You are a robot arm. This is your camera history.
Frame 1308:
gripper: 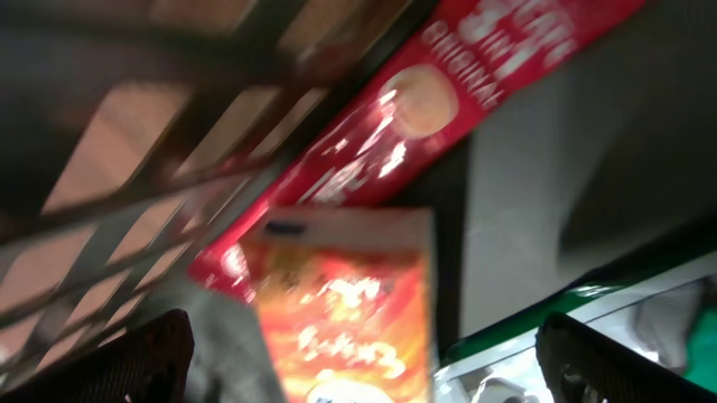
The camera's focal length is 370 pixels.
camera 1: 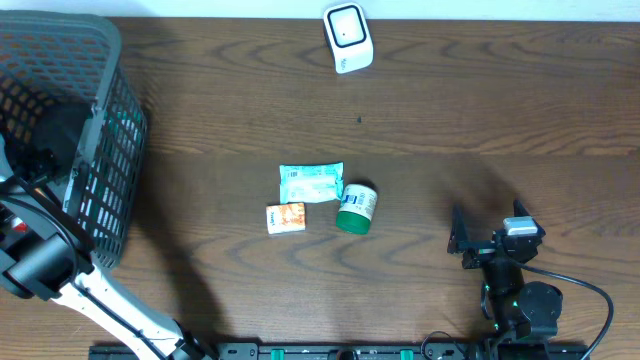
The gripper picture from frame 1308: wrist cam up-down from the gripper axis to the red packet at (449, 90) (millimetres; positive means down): -57
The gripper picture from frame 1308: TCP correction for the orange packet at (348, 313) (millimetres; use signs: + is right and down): (-3, -3)
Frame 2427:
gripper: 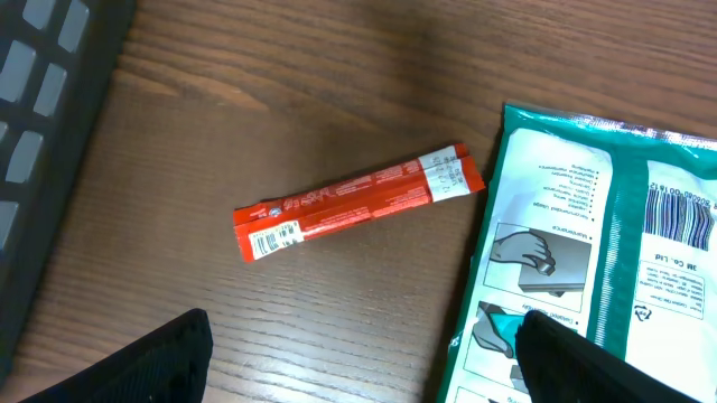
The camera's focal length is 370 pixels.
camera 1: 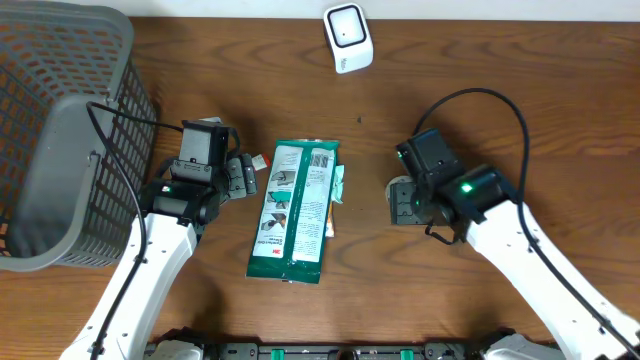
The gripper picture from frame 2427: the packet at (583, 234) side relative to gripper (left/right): right
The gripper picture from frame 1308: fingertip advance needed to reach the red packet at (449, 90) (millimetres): 24
